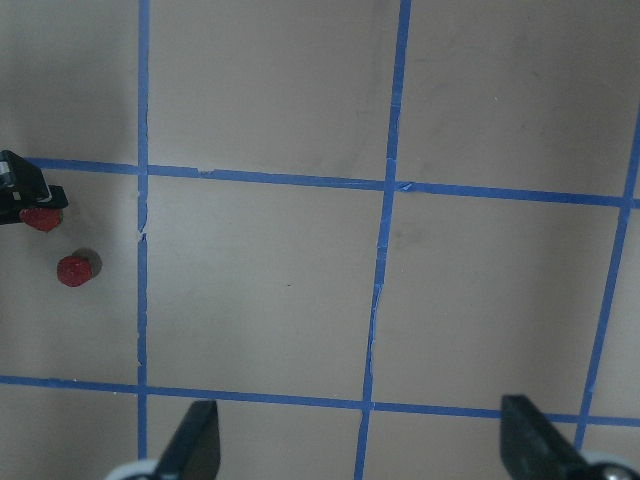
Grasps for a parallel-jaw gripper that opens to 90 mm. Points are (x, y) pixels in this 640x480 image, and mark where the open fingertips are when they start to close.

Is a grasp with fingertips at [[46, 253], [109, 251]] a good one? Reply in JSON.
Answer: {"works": false, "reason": "slips"}

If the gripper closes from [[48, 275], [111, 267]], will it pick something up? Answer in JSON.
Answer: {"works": true}

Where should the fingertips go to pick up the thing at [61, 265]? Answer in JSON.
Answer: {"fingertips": [[66, 245], [91, 291]]}

